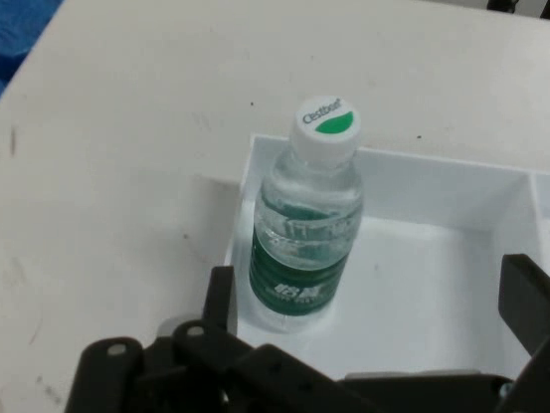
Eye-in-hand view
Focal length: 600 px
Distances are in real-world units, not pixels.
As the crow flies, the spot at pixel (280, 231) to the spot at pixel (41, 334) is 182 mm.
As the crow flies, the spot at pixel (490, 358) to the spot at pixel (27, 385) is 284 mm.
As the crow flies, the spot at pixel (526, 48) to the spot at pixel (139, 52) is 373 mm.
